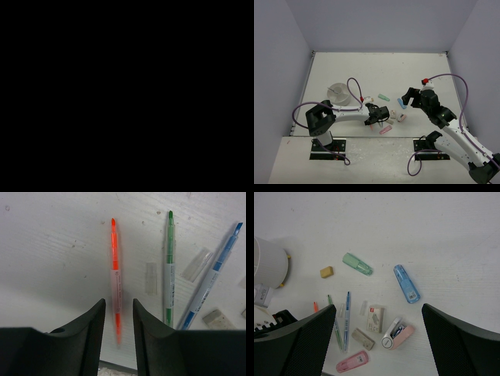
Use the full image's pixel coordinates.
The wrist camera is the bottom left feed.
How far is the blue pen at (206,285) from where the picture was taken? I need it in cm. around 15.0 cm
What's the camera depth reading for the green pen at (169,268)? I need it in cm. around 14.4 cm
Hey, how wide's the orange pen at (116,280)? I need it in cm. around 1.1 cm
